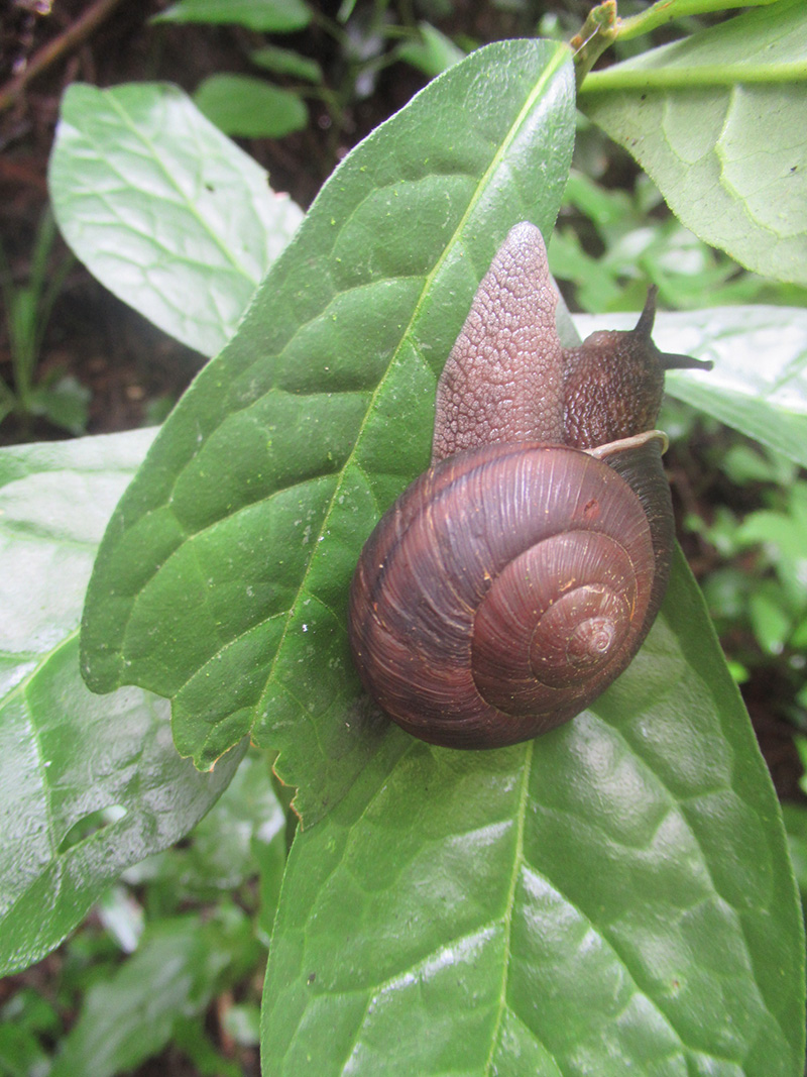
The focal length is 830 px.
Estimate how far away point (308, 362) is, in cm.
9.6
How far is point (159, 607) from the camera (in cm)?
9.3
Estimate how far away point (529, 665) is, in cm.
10.5
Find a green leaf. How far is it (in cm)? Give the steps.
Position in the image: (320, 429)
Edges: (175, 736), (513, 41)
Size in the image = sqrt((513 - 175)^2 + (736 - 41)^2) = 773 px
Actual size ≈ 9.2 cm
Distance = focal length * actual size / size in the image = 830 * 9.2 / 773 = 9.9 cm
